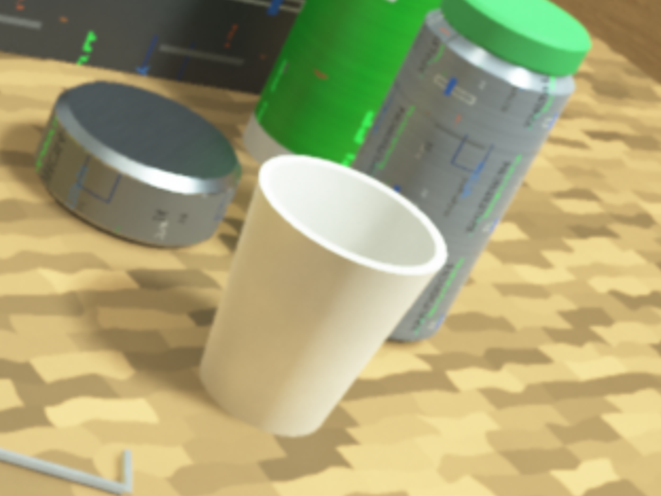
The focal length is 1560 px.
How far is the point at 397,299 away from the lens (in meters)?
0.537

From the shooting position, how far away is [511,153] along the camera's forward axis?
61.9 centimetres

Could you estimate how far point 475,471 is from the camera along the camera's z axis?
605 mm

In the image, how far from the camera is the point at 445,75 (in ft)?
1.992

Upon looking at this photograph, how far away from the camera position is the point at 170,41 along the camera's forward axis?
78.4 centimetres

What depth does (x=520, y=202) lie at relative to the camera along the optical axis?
86.6 cm

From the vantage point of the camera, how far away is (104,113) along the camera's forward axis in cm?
64.6

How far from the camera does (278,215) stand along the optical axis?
52.7 cm
